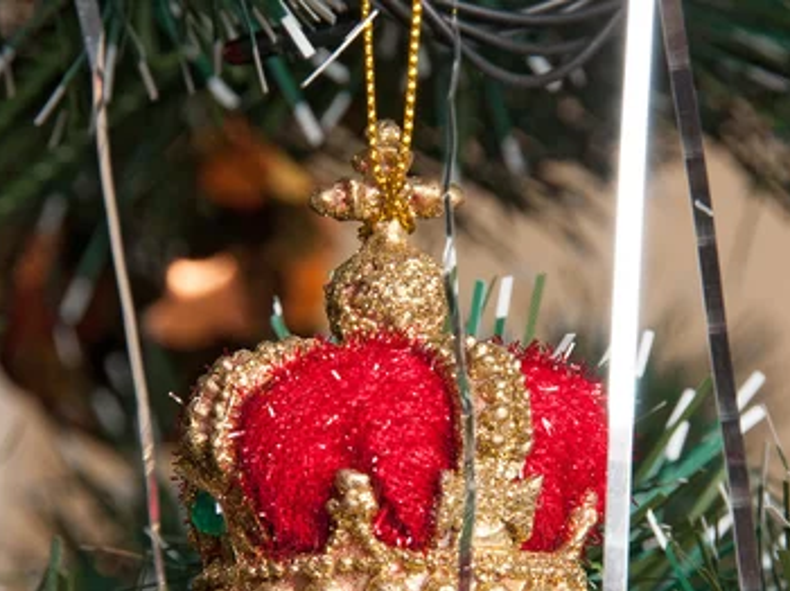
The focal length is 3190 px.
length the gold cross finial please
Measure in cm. Around 1.8 centimetres, longest side.
